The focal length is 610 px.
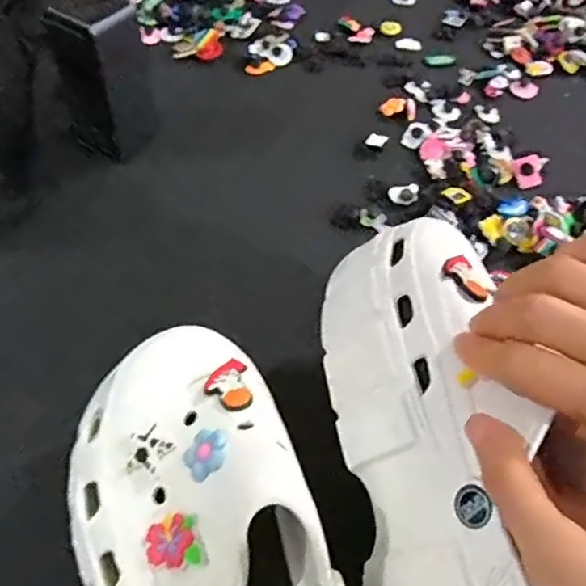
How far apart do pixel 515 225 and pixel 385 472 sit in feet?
0.841

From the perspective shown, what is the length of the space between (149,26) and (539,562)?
1.989ft

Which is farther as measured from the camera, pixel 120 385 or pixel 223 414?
pixel 120 385

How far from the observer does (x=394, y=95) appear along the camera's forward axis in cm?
58.2

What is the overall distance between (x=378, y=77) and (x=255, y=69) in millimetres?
127

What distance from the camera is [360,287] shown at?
0.333 meters

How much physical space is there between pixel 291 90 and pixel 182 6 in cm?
18.2

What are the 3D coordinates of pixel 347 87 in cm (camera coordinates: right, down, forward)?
(5.5, -20.5, 58.7)

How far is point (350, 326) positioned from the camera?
32.8cm

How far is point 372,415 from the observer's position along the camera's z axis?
0.304 meters

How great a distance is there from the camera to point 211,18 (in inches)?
25.12

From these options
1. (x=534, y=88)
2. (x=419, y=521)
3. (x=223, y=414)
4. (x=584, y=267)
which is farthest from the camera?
(x=534, y=88)

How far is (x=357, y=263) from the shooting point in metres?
0.348

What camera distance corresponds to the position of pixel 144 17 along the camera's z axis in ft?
2.073

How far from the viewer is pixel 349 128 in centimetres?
55.3

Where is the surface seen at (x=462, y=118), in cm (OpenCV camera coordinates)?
(16.3, -16.8, 56.5)

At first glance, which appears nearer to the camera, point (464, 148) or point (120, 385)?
point (120, 385)

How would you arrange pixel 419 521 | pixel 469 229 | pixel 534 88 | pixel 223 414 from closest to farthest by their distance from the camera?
pixel 419 521, pixel 223 414, pixel 469 229, pixel 534 88

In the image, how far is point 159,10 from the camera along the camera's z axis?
0.644 metres

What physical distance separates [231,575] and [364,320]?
13.2 cm

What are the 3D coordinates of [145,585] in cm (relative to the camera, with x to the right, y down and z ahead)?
(-6.3, 12.5, 27.9)

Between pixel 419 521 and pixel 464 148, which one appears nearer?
pixel 419 521

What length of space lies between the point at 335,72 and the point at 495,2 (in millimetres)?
241
